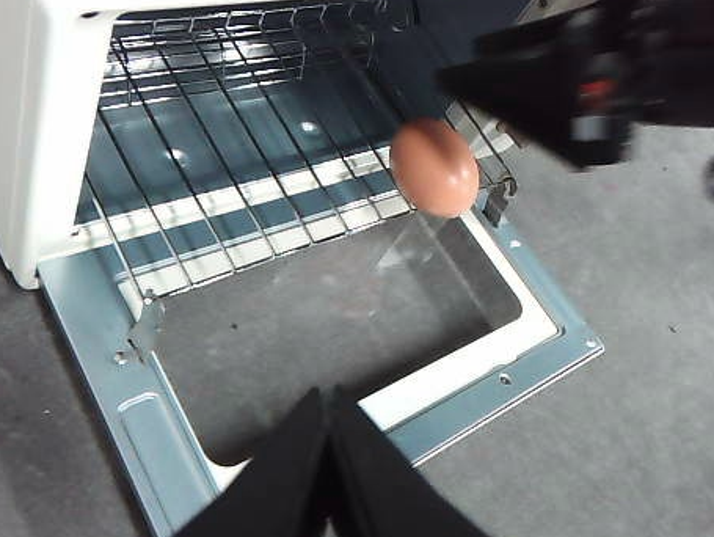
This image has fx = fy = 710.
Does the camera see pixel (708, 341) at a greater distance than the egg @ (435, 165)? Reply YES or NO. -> YES.
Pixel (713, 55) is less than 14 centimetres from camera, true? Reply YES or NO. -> NO.
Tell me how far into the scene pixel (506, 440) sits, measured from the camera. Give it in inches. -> 17.4 inches.
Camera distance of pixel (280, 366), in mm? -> 405 millimetres.
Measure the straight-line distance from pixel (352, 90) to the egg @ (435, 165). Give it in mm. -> 166 millimetres.
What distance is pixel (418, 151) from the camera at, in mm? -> 391 millimetres.
